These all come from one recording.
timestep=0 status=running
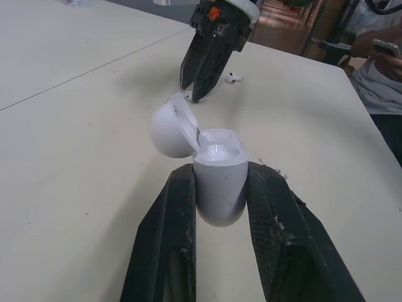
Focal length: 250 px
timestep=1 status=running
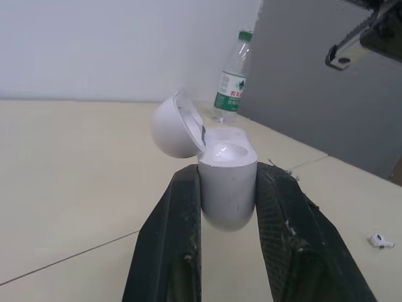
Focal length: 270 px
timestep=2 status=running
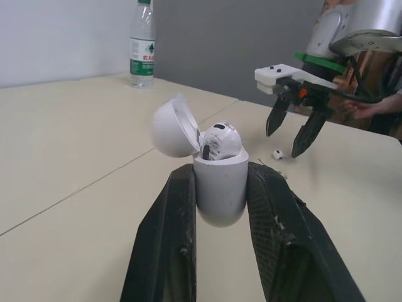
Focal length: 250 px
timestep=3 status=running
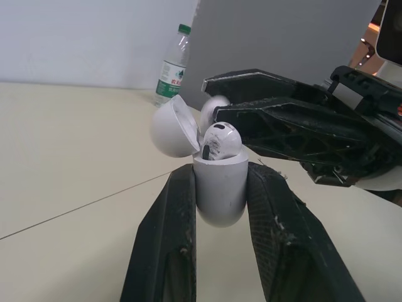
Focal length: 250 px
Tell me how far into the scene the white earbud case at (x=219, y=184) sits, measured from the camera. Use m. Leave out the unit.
0.083
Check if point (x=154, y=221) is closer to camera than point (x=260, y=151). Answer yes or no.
yes
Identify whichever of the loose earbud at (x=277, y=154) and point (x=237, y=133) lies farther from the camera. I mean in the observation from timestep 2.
loose earbud at (x=277, y=154)
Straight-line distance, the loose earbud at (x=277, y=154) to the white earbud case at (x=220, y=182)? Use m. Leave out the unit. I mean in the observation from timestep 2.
0.340
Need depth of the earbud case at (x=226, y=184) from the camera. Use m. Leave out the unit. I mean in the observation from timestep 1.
0.084
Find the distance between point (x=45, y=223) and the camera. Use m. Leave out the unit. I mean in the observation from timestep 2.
0.229
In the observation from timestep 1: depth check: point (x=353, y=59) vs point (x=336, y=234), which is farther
point (x=353, y=59)
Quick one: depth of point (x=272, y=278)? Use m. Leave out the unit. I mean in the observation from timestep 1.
0.072
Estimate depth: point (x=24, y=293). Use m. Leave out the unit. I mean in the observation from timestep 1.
0.183
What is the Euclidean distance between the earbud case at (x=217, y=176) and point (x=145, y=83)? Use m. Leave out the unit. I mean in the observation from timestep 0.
0.278
